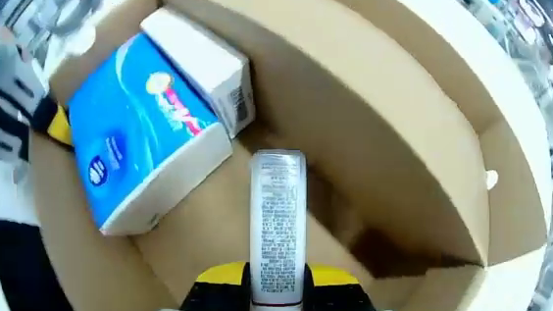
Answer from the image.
(1) Measured side to side, is the printed label at (x=278, y=227) larger than 30mm? Reply YES or NO.
Solution: NO
(2) Say the depth of the tissue pack at (x=140, y=133). Use millimeters. No need to be exact.
Solution: roughly 94mm
